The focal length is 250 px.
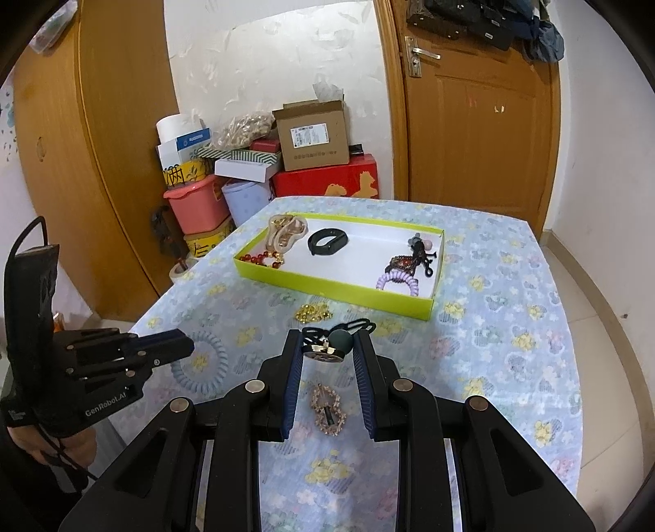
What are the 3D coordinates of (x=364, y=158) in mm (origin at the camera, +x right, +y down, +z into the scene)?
(155, -457, 917)

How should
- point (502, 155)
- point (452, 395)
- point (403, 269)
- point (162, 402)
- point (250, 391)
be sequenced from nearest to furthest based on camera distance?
1. point (250, 391)
2. point (452, 395)
3. point (162, 402)
4. point (403, 269)
5. point (502, 155)

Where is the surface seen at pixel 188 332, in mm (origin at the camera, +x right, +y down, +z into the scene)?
(-181, 77, 292)

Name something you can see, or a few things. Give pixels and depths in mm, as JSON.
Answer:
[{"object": "metal charm", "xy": [330, 351], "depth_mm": 116}, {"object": "lime green tray", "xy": [340, 289], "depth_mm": 288}, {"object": "gold rhinestone clip", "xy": [328, 409], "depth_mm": 197}]

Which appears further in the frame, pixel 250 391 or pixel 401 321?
pixel 401 321

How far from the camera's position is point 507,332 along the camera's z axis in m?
0.222

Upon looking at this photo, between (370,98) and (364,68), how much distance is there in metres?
0.136

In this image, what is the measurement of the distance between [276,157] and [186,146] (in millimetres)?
386

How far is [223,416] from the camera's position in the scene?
61 millimetres

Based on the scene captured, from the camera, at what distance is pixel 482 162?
0.888 meters

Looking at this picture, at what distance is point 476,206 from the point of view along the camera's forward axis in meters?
1.029

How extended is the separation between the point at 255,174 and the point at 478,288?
78.1 cm

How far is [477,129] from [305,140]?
2.394 ft

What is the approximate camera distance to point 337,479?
14.7 cm

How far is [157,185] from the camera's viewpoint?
0.805 metres

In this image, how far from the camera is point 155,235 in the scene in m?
0.817

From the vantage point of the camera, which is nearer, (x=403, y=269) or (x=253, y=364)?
(x=253, y=364)

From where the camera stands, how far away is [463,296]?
276 millimetres
